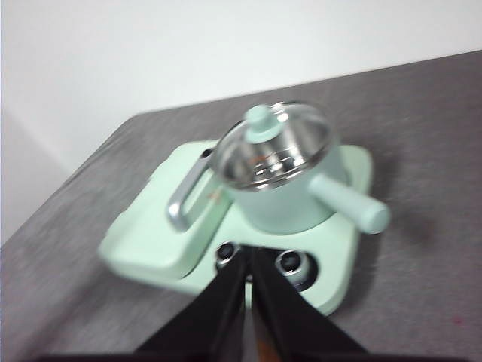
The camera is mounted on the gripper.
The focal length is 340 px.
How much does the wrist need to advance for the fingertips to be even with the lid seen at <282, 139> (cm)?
The lid seen at <282, 139> is 29.6 centimeters ahead.

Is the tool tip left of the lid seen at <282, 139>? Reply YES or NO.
YES

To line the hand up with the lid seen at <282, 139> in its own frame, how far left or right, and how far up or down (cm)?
The gripper should go 4.2 centimeters right and 3.0 centimeters down.

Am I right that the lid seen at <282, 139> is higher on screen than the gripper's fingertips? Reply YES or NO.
YES.

